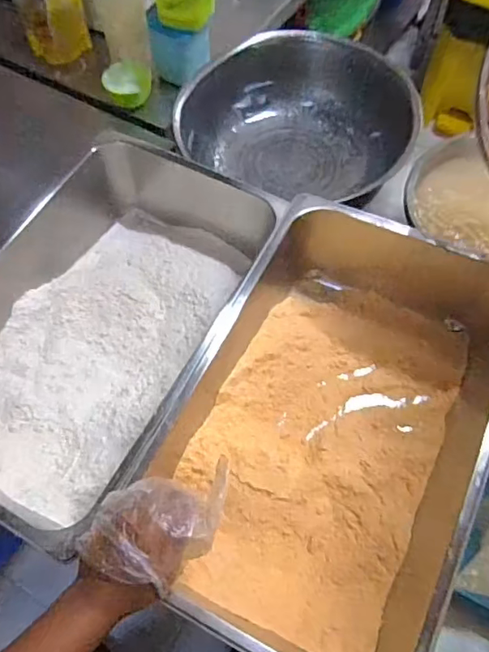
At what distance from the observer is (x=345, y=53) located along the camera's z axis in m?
0.903

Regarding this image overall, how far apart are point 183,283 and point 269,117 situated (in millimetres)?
376

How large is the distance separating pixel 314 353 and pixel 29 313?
0.420 meters

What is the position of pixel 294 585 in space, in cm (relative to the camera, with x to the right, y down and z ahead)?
(5.9, 31.0, 59.0)

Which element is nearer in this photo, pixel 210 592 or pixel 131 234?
pixel 210 592

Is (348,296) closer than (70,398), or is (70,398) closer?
(70,398)

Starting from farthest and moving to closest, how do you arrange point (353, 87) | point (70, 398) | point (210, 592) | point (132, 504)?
point (353, 87) → point (70, 398) → point (210, 592) → point (132, 504)

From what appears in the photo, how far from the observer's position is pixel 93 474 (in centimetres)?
61.6

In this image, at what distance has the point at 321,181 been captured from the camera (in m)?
0.873

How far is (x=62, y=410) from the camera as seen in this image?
67.5 cm

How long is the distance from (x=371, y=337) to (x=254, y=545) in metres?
0.340

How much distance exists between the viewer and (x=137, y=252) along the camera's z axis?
81.6 centimetres

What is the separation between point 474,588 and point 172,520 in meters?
0.324

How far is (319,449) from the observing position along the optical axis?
2.177ft

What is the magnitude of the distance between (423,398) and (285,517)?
25.8cm

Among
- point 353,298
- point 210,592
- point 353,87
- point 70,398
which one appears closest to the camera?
point 210,592

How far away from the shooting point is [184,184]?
0.818 meters

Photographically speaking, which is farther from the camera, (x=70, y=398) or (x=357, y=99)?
(x=357, y=99)

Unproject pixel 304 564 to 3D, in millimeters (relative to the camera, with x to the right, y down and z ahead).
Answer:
(72, 291, 604)

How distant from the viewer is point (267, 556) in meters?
0.595

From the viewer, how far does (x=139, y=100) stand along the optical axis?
0.953m

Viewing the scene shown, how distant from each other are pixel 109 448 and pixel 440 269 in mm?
506

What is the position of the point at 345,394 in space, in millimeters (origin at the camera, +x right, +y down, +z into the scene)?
(142, 100, 725)
